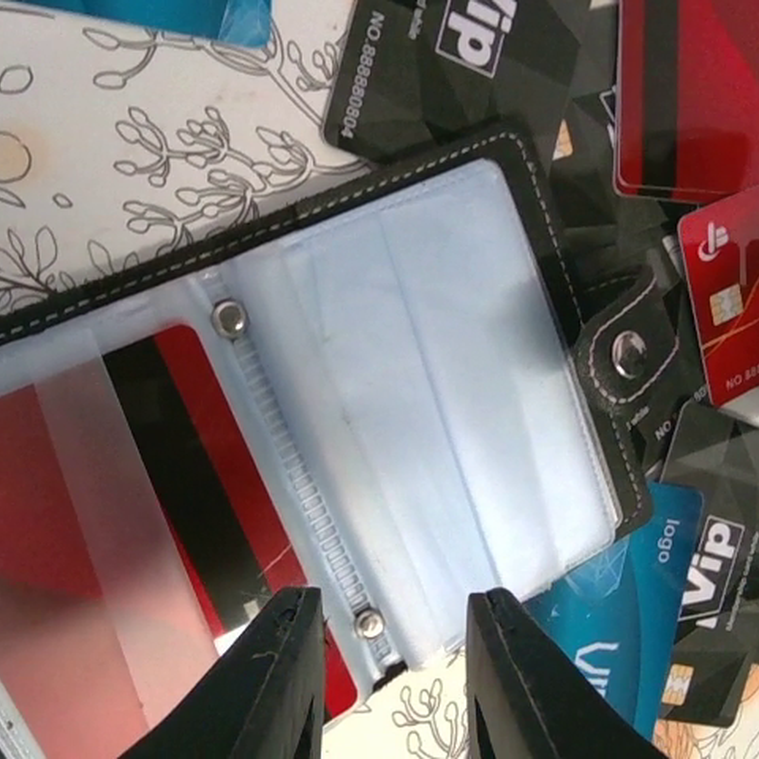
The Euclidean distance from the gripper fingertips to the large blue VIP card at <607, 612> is 10.2 cm.
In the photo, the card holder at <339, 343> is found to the left of the gripper.
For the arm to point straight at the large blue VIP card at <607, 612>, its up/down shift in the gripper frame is 5.8 cm down.
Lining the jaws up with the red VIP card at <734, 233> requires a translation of 8.9 cm right and 3.0 cm up.
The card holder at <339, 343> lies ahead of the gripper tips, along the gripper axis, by 5.5 cm.
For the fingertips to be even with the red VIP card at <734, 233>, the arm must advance 10.9 cm.
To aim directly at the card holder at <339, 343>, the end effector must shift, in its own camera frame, up.
